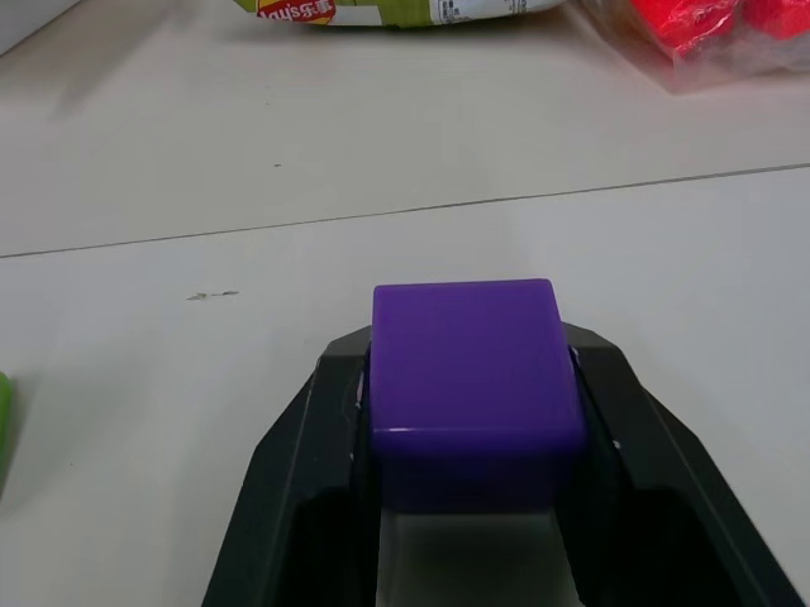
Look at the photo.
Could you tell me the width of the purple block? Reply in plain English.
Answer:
In reality, the purple block is 1.1 inches wide.
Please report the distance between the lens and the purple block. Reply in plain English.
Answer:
From the look of it, the purple block is 2.5 inches from the camera.
